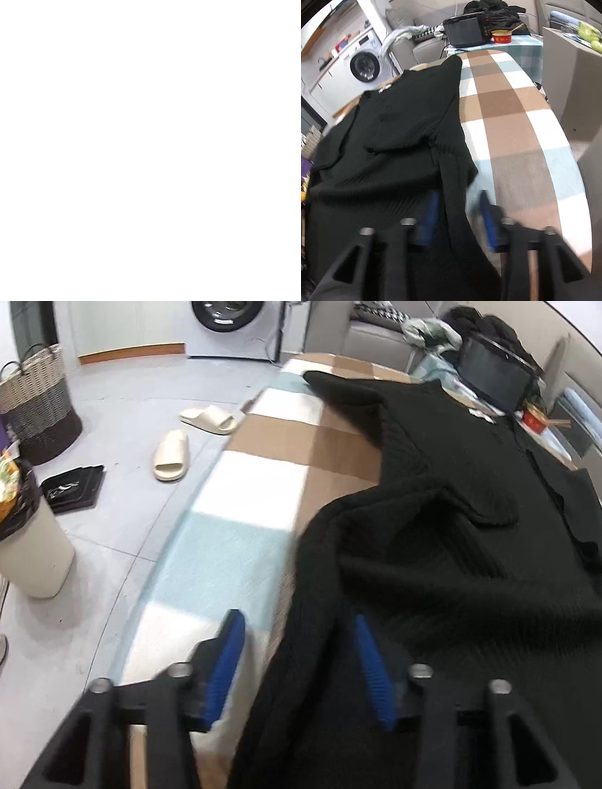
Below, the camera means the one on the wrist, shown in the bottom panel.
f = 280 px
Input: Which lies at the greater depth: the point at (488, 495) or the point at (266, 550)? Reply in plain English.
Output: The point at (488, 495) lies farther out.
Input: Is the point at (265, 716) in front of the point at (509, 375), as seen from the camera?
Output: Yes.
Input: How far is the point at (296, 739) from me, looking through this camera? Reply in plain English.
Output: About 105 mm.
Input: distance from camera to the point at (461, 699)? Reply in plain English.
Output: Estimated at 65 mm.
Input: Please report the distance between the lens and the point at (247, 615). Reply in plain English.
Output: It's roughly 158 mm from the lens.
